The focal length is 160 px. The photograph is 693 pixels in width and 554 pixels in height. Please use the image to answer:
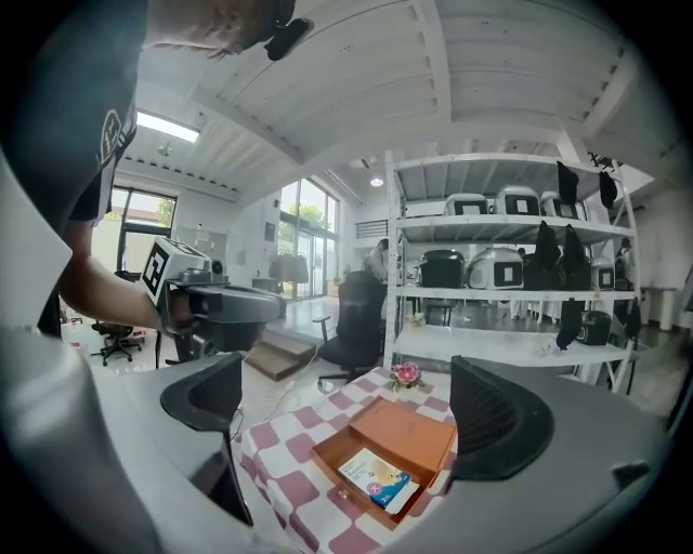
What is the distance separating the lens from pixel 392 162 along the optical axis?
96.8 centimetres

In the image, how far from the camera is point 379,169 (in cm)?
491.6

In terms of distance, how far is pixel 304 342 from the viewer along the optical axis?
6.870 feet

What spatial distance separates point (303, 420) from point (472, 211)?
1.39 metres

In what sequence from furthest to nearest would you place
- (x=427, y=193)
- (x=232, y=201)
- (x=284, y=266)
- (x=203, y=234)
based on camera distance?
(x=284, y=266)
(x=232, y=201)
(x=203, y=234)
(x=427, y=193)

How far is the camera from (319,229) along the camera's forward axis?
18.939 ft

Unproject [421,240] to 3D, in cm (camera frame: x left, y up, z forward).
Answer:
(-70.2, 33.0, 139.2)

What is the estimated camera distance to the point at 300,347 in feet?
6.33

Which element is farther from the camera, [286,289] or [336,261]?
[336,261]

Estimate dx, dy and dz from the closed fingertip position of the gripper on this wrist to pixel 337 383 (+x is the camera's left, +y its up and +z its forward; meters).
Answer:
(0.069, -1.053, 1.412)

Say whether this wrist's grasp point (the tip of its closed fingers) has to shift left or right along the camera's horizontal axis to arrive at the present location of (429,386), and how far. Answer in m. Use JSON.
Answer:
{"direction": "right", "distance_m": 0.351}

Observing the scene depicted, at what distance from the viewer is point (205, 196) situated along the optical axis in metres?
2.38

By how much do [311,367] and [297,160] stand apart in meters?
2.74

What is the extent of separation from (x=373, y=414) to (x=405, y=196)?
1594mm

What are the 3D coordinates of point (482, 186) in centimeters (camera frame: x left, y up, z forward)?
(-113.4, 74.5, 100.8)

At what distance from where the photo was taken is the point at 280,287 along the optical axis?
3.87 meters

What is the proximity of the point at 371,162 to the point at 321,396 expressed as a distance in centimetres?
591.5

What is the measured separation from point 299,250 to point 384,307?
156.76 inches

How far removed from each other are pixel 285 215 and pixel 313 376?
4.18 m

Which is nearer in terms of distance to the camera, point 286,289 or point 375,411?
point 375,411

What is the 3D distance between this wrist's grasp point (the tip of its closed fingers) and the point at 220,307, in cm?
13.4

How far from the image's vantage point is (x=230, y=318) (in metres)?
0.15

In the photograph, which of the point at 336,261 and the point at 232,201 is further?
the point at 336,261

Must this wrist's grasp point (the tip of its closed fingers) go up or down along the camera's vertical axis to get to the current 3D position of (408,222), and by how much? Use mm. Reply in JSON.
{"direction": "up", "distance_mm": 387}

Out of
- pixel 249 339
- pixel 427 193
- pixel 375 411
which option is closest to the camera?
pixel 249 339

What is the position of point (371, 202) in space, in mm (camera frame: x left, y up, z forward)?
(-1123, 3057, 6355)

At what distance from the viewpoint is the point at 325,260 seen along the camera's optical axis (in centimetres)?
613.6
